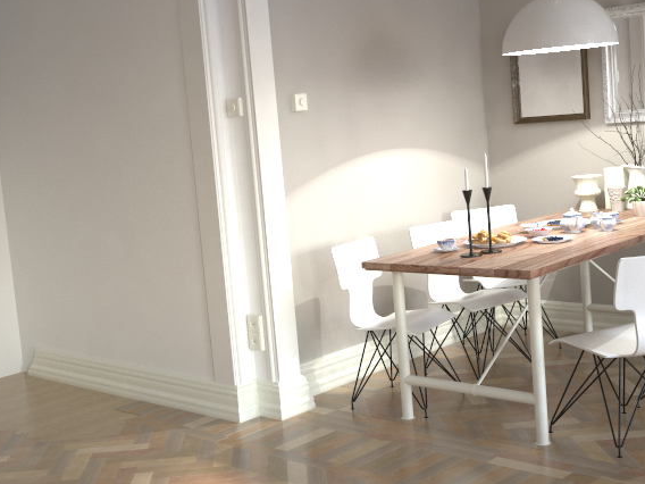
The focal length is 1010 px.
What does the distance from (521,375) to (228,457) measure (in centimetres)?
171

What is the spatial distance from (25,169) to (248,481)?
2688 millimetres

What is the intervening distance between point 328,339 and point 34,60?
7.44 feet

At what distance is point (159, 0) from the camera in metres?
4.77

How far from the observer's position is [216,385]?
192 inches

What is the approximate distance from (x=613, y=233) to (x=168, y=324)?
221 cm

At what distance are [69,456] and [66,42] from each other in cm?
223

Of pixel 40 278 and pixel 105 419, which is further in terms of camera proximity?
pixel 40 278

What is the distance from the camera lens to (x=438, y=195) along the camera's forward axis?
5971 millimetres

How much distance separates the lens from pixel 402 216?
225 inches

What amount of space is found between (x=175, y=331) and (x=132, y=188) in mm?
770

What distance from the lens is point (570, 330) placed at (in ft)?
20.0

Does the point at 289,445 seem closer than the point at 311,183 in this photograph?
Yes

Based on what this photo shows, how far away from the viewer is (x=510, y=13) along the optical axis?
20.0 ft

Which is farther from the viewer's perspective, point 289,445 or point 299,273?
point 299,273

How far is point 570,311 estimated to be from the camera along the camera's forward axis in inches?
240

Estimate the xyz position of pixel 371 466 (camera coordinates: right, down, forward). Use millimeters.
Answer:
(196, 902, 4077)

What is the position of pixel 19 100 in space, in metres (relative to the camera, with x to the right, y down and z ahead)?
(-1.76, -0.82, 5.74)

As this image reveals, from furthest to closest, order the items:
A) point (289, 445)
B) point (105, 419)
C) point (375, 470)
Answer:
point (105, 419) > point (289, 445) > point (375, 470)

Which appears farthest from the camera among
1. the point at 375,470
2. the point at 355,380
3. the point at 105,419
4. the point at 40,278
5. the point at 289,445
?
the point at 40,278

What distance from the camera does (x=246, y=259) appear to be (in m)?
4.82

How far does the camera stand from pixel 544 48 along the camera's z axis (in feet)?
15.2

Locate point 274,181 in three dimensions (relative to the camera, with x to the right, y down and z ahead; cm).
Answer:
(-23, -29, 474)
